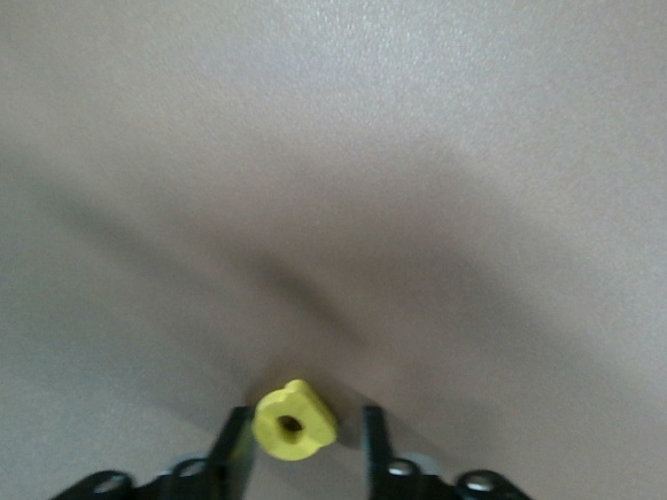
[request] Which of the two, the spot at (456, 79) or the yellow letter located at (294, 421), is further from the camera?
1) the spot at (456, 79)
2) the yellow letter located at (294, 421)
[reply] 2
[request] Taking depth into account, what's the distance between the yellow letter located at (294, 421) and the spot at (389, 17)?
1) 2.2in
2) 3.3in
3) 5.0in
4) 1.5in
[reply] 3
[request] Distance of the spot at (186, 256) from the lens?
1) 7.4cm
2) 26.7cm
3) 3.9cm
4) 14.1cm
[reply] 4
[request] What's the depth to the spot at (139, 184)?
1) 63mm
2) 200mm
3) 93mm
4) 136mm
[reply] 4
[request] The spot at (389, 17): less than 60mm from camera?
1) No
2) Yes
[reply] 1
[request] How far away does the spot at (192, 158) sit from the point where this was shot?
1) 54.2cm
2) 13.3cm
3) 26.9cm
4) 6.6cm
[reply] 2
